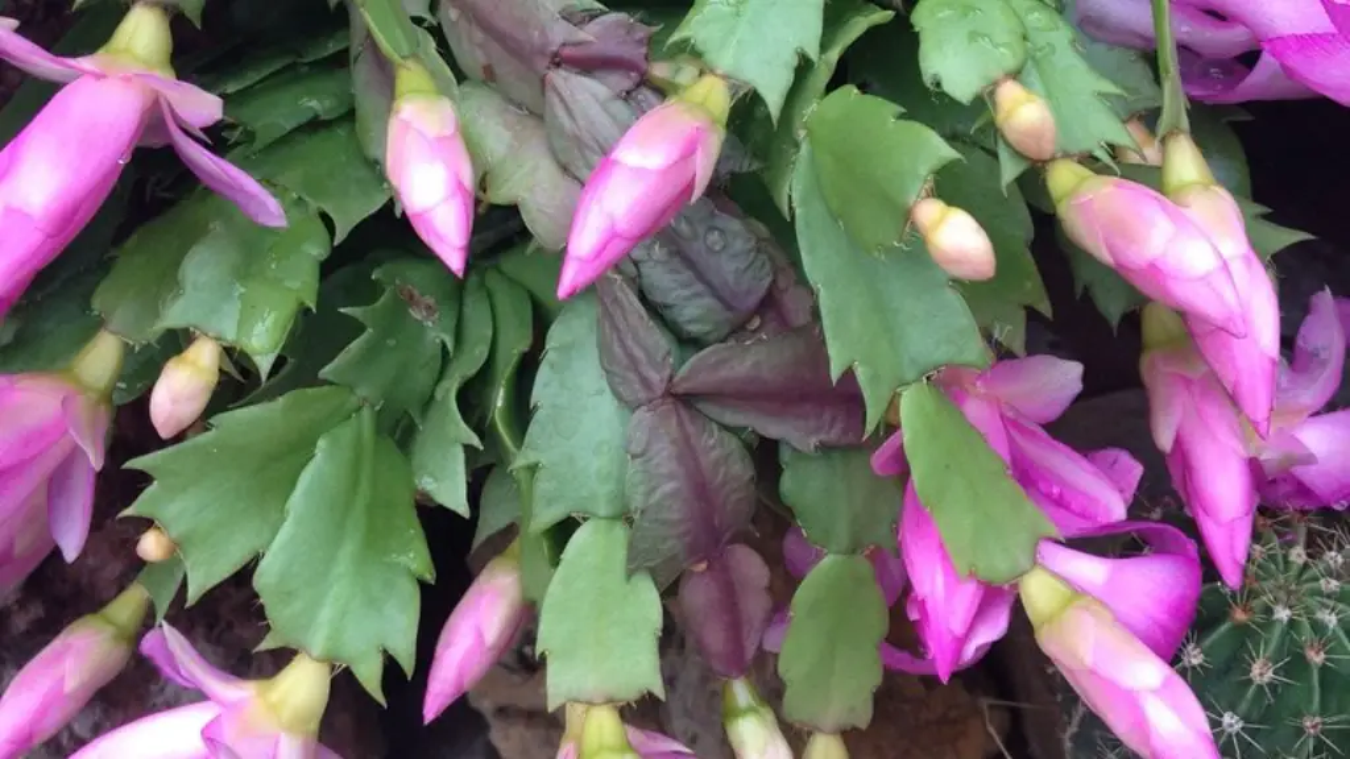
true width of the purple-tinged leaf segment at (775, 389) (meters) = 0.020
range the purple-tinged leaf segment at (775, 389) to the magenta bloom at (1203, 451) (meters) = 0.084
the magenta bloom at (1203, 451) length estimate (meters) = 0.057
camera range to the magenta bloom at (1203, 451) (meters) = 0.347
measured distance the flower bud at (431, 166) to the pale pink bud at (644, 179) (meters) = 0.039
the flower bud at (431, 166) len (meters) = 0.039
